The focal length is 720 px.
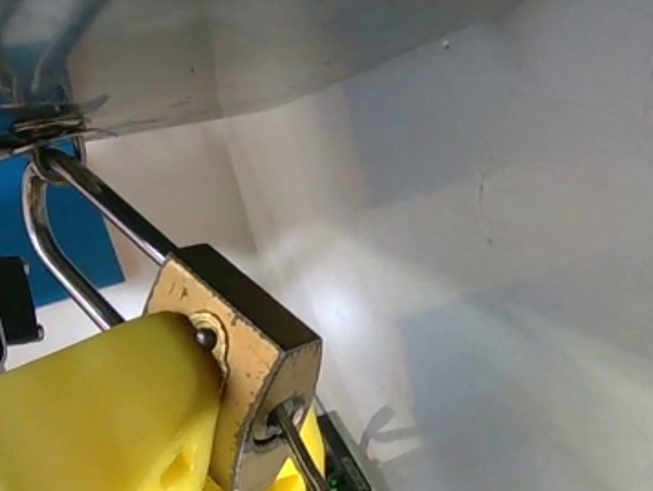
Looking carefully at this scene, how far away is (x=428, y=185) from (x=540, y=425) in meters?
0.058

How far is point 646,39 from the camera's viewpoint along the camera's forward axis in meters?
0.078

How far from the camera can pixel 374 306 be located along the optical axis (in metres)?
0.258

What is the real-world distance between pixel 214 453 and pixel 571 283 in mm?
60

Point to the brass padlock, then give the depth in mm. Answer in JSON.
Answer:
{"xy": [253, 367], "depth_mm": 101}

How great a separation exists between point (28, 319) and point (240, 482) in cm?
10.9

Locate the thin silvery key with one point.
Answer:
[317, 480]

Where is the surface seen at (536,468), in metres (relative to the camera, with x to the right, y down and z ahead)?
(0.044, 0.047, 0.145)

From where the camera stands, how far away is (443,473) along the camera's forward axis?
0.227 m

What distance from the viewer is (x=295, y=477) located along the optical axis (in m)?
0.122

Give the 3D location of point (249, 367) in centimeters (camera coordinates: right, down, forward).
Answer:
(-1.1, 1.7, 10.1)

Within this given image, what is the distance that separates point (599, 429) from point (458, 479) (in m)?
0.107

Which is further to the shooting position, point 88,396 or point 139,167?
point 139,167

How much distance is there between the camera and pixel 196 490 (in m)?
0.103

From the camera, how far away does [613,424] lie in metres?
0.108

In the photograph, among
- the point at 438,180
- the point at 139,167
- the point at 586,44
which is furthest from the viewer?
the point at 139,167

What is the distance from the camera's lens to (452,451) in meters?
0.209

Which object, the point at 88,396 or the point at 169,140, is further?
the point at 169,140

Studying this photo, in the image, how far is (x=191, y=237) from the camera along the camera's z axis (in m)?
0.703
